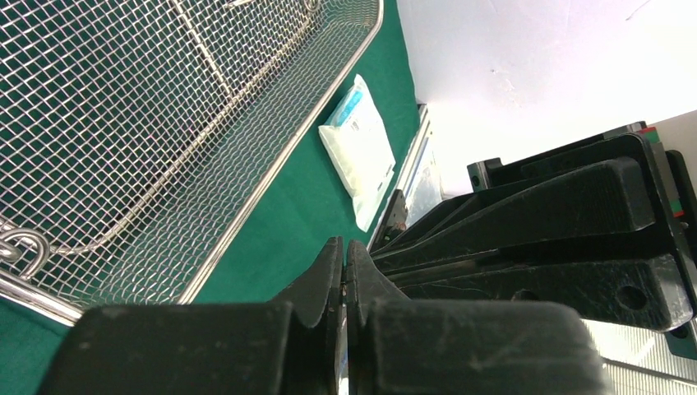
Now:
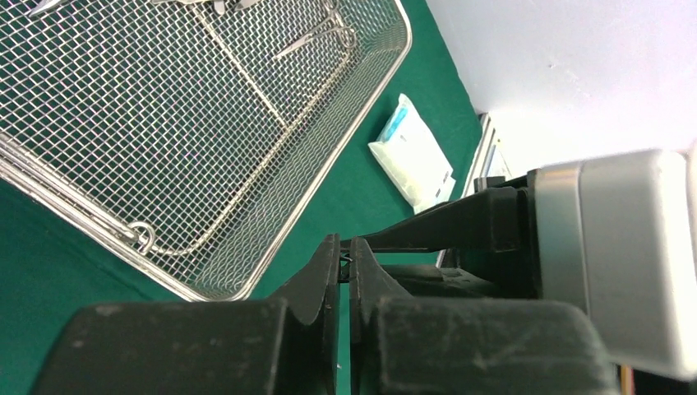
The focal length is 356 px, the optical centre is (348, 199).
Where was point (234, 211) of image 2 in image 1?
[158, 197]
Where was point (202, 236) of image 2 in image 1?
[112, 228]
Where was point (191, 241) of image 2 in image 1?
[96, 235]
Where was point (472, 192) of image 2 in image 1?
[403, 182]
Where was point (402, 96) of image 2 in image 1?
[358, 77]
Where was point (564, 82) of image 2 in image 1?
[501, 89]
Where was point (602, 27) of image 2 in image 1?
[545, 45]
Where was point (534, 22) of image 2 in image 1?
[489, 24]
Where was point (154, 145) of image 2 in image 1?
[46, 101]
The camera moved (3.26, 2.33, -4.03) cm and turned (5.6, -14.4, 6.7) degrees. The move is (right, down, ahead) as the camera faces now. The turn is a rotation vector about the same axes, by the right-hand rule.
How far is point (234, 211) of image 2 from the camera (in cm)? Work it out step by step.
Match in image 1: (158, 197)
Lens distortion: small
Corrected for the turn = (158, 197) rotated by (-5.6, 14.4, -6.7) degrees = (263, 246)
Disparity in y = 246 - 211 = 35 px
Pixels from centre = 246 - 199 = 47 px
Depth = (focal length · move down - pixels from centre · move ahead) / disparity = (356 · 2.33 - 47 · (-4.03)) / 35 = (829.48 - (-189.41)) / 35 = 1018.89 / 35 = 29.1 cm
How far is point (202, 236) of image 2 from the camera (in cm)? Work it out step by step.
Match in image 1: (112, 228)
Lens distortion: small
Corrected for the turn = (112, 228) rotated by (-5.6, 14.4, -6.7) degrees = (228, 278)
Disparity in y = 278 - 236 = 42 px
Pixels from centre = 278 - 199 = 79 px
Depth = (focal length · move down - pixels from centre · move ahead) / disparity = (356 · 2.33 - 79 · (-4.03)) / 42 = (829.48 - (-318.37)) / 42 = 1147.85 / 42 = 27.3 cm
